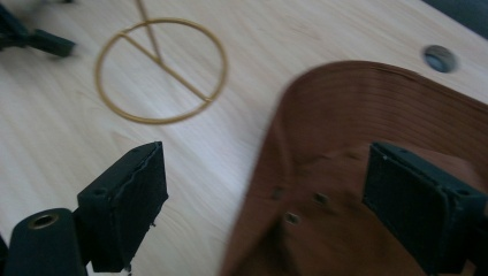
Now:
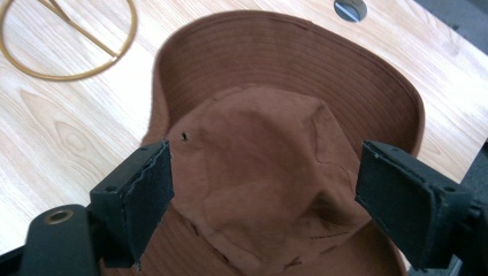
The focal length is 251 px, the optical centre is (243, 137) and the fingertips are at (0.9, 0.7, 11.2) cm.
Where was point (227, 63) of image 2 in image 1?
[331, 114]
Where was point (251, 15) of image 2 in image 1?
[360, 65]
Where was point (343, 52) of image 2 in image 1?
[453, 104]
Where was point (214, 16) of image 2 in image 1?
[327, 66]
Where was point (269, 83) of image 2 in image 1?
[372, 135]
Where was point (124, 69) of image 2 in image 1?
[216, 115]
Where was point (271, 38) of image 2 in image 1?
[375, 89]
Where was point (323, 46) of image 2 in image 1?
[430, 98]
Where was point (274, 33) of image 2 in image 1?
[379, 84]
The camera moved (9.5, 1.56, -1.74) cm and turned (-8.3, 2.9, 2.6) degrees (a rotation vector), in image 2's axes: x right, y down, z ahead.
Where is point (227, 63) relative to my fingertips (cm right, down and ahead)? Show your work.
Same point in image 1: (331, 114)
Lens distortion: small
With the camera's turn undone = (331, 114) rotated by (8.3, -2.9, -2.6) degrees = (317, 74)
Disparity in x = 317 - 227 = 90 px
Pixels from centre = 317 - 243 = 74 px
Depth = (focal length * move right - pixels from centre * move ahead) / disparity = (251 * 9.5 - 74 * (-1.74)) / 90 = (2384.5 - (-128.76)) / 90 = 2513.26 / 90 = 27.9 cm
Right of the camera = (x - centre x) * depth / focal length = (227 - 243) * 27.9 / 251 = -1.8 cm
Down from the camera = (y - centre y) * depth / focal length = (63 - 137) * 27.9 / 251 = -8.2 cm
From the fingertips = (right, down, depth) - fingertips = (-1.8, -8.2, 27.9) - (0.9, 0.7, 11.2) = (-2.7, -8.9, 16.7) cm
Is that point where the fingertips would close? no
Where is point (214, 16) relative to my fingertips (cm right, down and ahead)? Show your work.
Same point in image 1: (327, 66)
Lens distortion: small
With the camera's turn undone = (327, 66) rotated by (8.3, -2.9, -2.6) degrees = (313, 23)
Disparity in x = 313 - 214 = 99 px
Pixels from centre = 313 - 243 = 70 px
Depth = (focal length * move right - pixels from centre * move ahead) / disparity = (251 * 9.5 - 70 * (-1.74)) / 99 = (2384.5 - (-121.8)) / 99 = 2506.3 / 99 = 25.3 cm
Right of the camera = (x - centre x) * depth / focal length = (214 - 243) * 25.3 / 251 = -2.9 cm
Down from the camera = (y - centre y) * depth / focal length = (16 - 137) * 25.3 / 251 = -12.2 cm
From the fingertips = (right, down, depth) - fingertips = (-2.9, -12.2, 25.3) - (0.9, 0.7, 11.2) = (-3.8, -12.9, 14.1) cm
Is that point where the fingertips would close? no
